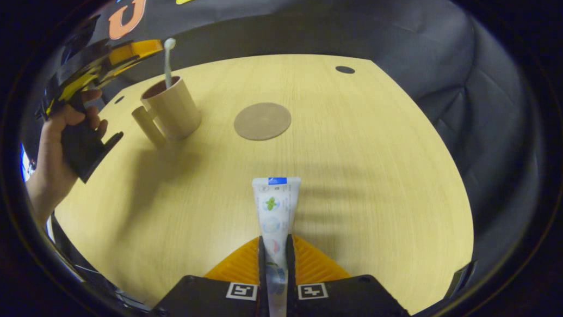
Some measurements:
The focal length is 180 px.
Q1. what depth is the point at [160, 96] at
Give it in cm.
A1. 18.0 centimeters

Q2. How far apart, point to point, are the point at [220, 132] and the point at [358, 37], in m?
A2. 0.535 meters

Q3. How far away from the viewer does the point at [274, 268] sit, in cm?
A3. 10.9 centimeters

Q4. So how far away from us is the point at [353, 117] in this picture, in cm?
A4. 26.4 centimeters

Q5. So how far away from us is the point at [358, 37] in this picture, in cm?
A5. 38.6 centimeters

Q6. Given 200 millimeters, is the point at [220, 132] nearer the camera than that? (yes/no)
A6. no

